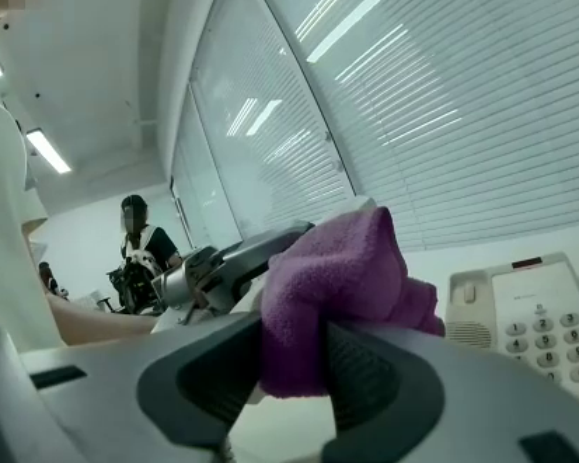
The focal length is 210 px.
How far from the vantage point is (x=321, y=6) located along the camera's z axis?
0.452m

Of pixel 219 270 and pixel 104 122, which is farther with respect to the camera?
pixel 104 122

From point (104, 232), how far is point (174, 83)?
3.265 metres

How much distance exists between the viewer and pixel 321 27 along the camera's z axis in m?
0.495

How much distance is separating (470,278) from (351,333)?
255 millimetres

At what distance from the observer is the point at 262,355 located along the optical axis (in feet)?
0.327

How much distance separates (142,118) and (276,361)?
429.1 cm

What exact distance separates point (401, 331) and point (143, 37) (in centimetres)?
311.8

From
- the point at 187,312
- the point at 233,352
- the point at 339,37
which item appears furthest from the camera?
the point at 339,37

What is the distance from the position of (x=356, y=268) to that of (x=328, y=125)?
67.8cm

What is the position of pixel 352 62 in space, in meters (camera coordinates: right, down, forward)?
(0.188, -0.491, 0.489)

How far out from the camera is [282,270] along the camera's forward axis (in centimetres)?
10.7

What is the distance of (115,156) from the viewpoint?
11.261ft

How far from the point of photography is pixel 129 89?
7.099 ft

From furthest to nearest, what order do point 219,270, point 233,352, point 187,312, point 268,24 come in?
point 268,24 > point 219,270 > point 187,312 > point 233,352

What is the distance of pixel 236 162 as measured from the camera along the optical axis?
1.264 m

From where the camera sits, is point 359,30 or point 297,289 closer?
point 297,289

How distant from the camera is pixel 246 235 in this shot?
5.067 ft

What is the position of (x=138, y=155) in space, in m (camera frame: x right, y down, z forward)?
(-3.193, -1.515, 3.681)

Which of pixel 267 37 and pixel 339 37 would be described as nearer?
pixel 339 37

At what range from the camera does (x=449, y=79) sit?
335 mm

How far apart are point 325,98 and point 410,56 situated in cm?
30.2

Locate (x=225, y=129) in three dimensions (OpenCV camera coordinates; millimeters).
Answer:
(-425, -654, 1242)
